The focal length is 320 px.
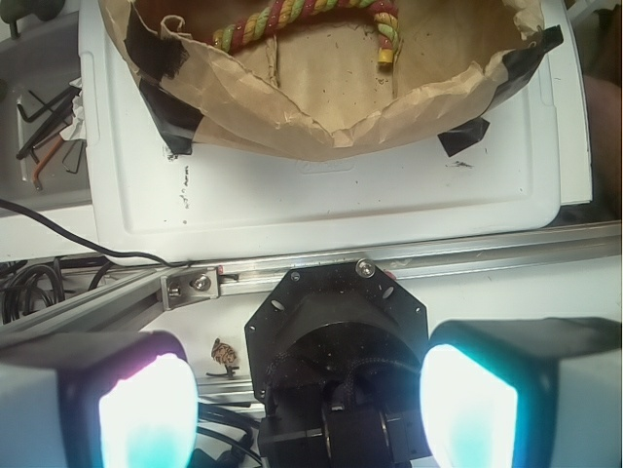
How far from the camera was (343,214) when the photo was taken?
28.2 centimetres

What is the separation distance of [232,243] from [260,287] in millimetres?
45

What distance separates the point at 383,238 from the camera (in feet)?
0.92

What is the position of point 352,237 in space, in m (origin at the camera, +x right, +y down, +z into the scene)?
(0.049, -0.001, 0.280)

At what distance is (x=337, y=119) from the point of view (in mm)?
284

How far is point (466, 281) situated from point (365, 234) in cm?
10.0

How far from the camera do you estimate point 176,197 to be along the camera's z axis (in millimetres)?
282

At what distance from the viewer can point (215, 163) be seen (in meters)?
0.28

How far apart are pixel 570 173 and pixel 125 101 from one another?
0.42 m

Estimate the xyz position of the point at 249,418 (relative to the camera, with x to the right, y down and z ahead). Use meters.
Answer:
(-0.041, 0.158, 0.277)

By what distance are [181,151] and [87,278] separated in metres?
0.15

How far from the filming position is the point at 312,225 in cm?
28.0

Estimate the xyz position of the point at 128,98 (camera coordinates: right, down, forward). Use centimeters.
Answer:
(-15.3, -12.7, 28.3)

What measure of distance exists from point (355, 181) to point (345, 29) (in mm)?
141

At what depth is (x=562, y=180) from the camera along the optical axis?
0.927ft

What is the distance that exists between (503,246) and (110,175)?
359 millimetres

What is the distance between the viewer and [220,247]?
11.02 inches

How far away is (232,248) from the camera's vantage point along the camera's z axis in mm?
280
